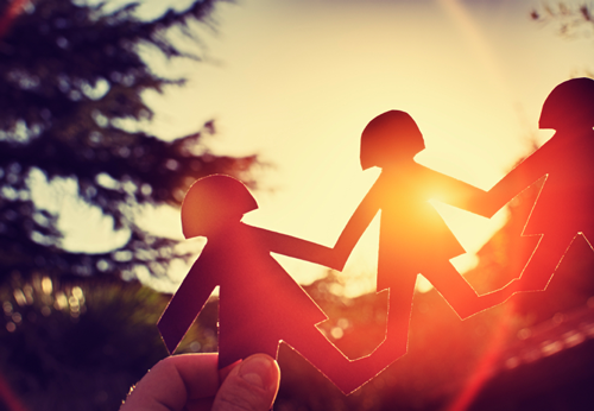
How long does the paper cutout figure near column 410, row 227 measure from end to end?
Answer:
~8.2 centimeters
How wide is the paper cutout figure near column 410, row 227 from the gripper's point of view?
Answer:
~5.1 centimeters
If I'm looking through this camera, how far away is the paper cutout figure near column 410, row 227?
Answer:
~14.8 centimeters
